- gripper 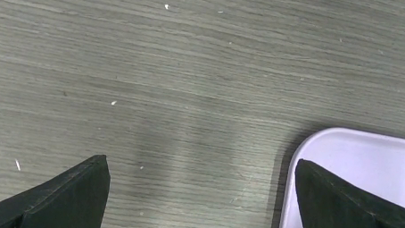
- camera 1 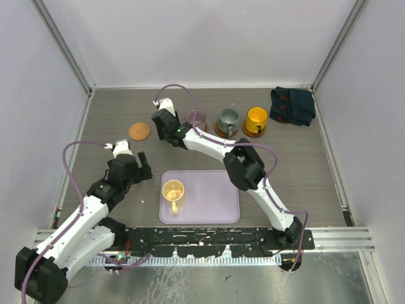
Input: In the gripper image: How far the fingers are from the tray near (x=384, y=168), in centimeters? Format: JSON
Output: {"value_cm": 17.5}
